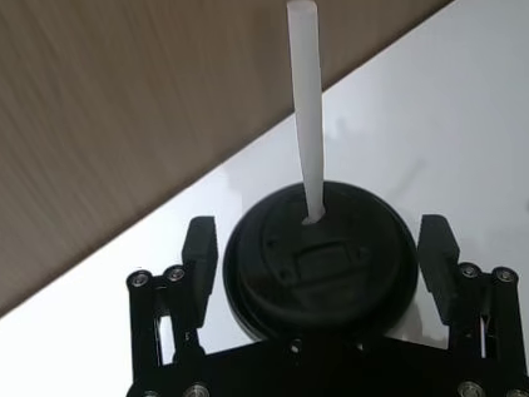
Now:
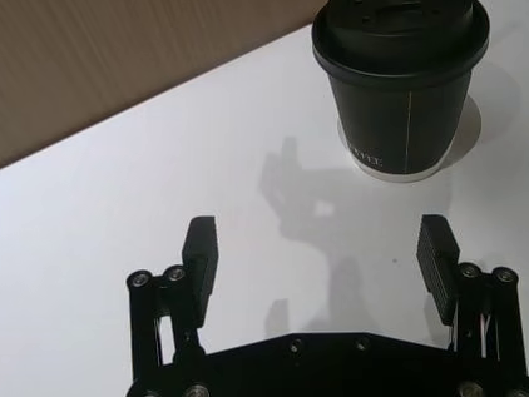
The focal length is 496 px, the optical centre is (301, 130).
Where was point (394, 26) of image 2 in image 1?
[323, 300]
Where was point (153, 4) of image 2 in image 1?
[18, 217]
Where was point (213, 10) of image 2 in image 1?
[95, 198]
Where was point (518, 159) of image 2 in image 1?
hidden
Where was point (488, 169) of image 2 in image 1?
hidden
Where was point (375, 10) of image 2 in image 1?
[297, 271]
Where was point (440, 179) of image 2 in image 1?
hidden
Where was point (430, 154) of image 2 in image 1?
hidden
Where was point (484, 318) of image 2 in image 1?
on the gripper
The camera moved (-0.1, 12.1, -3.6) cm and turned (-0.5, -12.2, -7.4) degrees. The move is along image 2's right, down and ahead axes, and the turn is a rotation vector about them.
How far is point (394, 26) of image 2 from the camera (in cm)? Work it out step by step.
Match in image 1: (323, 300)
Lens distortion: small
Corrected for the turn = (323, 300) rotated by (0.5, 12.2, 7.4) degrees = (408, 308)
Parallax in y = 308 - 26 = 282 px
Pixels from centre = 308 - 130 = 178 px
Depth = (focal length * move down - pixels from centre * move ahead) / parallax = (496 * 12.1 - 178 * (-3.6)) / 282 = (6001.6 - (-640.8)) / 282 = 6642.4 / 282 = 23.6 cm
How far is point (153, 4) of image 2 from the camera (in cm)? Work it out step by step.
Match in image 1: (18, 217)
Lens distortion: small
Corrected for the turn = (18, 217) rotated by (0.5, 12.2, 7.4) degrees = (137, 178)
Parallax in y = 178 - 4 = 174 px
Pixels from centre = 178 - 130 = 48 px
Depth = (focal length * move down - pixels from centre * move ahead) / parallax = (496 * 12.1 - 48 * (-3.6)) / 174 = (6001.6 - (-172.8)) / 174 = 6174.4 / 174 = 35.5 cm
